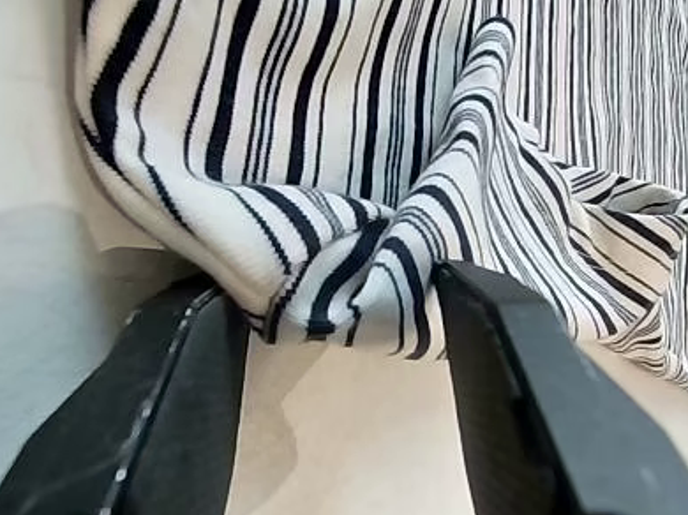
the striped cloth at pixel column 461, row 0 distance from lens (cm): 14.6
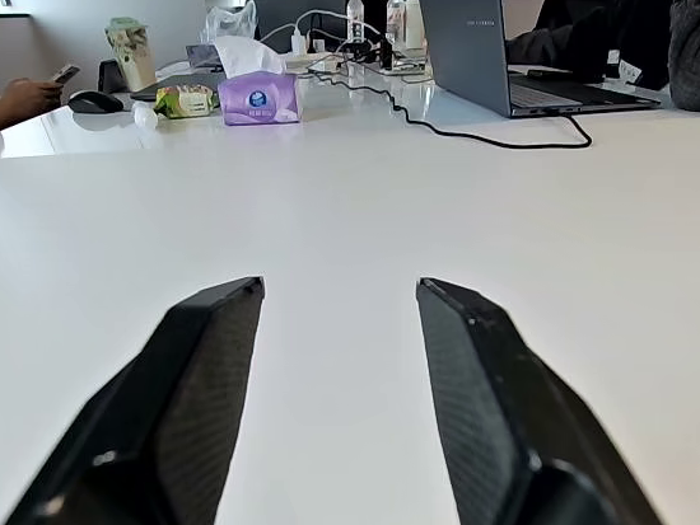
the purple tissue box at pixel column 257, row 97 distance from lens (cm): 59.2
